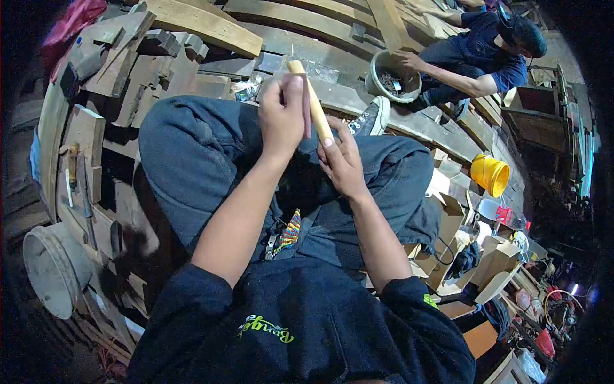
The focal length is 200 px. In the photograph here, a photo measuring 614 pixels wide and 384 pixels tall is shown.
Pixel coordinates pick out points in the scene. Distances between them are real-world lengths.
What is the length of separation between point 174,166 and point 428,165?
17.91 inches

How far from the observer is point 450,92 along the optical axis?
0.80 metres

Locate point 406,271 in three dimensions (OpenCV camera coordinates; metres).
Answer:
(0.207, 0.152, 0.340)

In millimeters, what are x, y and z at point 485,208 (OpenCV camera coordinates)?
(902, 60, 670)

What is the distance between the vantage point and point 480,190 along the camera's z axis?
1.05m

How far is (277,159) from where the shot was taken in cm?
26.8

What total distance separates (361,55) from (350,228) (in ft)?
3.15

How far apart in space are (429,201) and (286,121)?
0.48 m

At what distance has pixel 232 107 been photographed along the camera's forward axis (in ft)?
1.00

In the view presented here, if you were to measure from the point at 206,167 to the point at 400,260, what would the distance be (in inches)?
15.00

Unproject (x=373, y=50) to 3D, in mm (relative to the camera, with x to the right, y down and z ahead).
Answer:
(361, -762, 772)

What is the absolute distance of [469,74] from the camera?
0.62 metres

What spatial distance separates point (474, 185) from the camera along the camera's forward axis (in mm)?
1001

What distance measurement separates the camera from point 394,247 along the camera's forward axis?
33.7cm

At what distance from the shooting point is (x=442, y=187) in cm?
59.1

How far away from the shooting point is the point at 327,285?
31.0 cm

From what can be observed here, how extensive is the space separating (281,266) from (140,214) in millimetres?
563

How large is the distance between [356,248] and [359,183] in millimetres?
161
